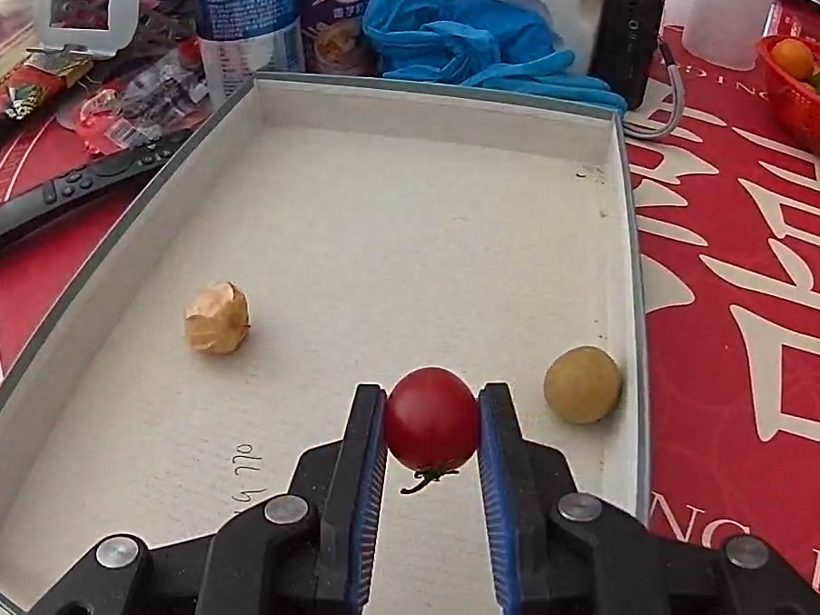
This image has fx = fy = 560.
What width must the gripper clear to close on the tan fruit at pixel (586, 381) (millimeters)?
About 26 millimeters.
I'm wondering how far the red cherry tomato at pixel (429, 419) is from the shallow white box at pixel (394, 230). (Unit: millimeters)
About 152 millimeters.
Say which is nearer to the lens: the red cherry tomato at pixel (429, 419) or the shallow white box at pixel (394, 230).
The red cherry tomato.
